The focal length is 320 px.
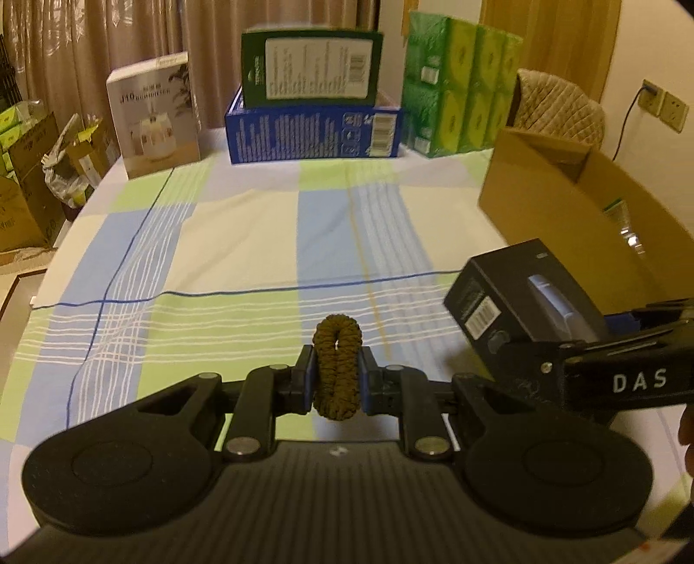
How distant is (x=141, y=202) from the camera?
40.5cm

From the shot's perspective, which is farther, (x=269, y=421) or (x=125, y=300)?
(x=125, y=300)

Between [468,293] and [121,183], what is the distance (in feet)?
1.776

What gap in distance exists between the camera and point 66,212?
80.1 centimetres

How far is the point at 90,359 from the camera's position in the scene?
234 mm

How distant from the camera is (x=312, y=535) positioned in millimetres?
38

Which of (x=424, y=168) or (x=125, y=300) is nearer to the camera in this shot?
(x=125, y=300)

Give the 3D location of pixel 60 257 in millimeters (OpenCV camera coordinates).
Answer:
(-380, -24, 319)

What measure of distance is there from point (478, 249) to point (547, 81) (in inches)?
23.30

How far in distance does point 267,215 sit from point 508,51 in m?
0.548

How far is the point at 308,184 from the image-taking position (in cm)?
44.7

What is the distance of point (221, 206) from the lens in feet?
1.320

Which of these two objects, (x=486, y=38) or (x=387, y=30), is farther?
(x=387, y=30)

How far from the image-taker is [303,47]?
1.212ft

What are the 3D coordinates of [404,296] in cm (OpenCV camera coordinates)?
(6.4, 2.1, 31.6)

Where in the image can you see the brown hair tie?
(337,367)

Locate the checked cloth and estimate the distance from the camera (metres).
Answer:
(217, 243), 0.352 metres

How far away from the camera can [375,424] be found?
22.5 centimetres

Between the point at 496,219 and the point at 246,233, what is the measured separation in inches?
12.77
